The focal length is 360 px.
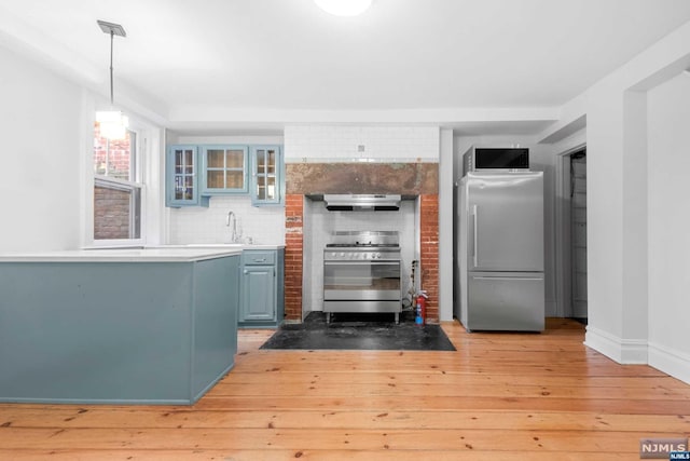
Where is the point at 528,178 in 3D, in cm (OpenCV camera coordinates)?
(208, -58, 405)

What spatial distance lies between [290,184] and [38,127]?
2.47 metres

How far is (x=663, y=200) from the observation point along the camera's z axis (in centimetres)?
298

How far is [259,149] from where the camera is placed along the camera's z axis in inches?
186

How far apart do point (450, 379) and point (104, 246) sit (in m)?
3.54

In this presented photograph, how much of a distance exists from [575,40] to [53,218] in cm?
454

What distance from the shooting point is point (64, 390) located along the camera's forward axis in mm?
2328

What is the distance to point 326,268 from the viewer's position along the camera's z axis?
455 cm

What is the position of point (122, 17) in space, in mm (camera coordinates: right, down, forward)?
(-1584, -1511, 2549)

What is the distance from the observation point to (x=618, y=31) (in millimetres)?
2664

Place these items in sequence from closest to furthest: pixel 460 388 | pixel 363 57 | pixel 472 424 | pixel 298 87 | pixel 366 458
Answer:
pixel 366 458
pixel 472 424
pixel 460 388
pixel 363 57
pixel 298 87

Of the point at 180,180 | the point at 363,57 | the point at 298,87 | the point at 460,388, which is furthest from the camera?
the point at 180,180

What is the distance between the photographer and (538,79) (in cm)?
351

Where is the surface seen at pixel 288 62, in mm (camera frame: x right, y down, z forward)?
(-504, -1497, 3189)

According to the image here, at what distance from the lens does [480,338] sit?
3904mm

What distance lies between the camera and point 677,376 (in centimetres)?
280

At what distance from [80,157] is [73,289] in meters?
1.72

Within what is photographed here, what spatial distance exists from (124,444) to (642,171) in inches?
170

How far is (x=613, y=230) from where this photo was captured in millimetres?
3266

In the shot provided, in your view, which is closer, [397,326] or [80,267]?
[80,267]

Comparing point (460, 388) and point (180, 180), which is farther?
point (180, 180)

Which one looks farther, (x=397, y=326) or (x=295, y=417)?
(x=397, y=326)

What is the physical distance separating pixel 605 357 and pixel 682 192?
1564mm
